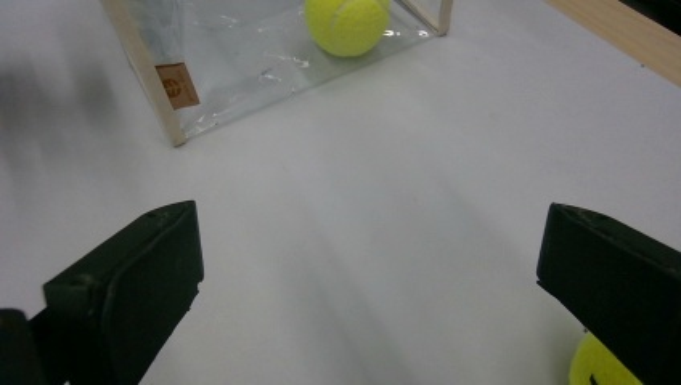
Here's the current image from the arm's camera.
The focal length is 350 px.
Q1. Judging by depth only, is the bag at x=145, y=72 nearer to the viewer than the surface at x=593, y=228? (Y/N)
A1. N

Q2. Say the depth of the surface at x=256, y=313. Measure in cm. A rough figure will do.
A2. 19 cm

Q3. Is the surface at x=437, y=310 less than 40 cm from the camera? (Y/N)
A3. Y

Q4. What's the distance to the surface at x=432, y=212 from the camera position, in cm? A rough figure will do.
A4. 22 cm

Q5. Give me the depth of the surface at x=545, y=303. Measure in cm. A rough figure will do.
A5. 19 cm

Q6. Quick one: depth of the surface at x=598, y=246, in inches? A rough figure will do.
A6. 3 in

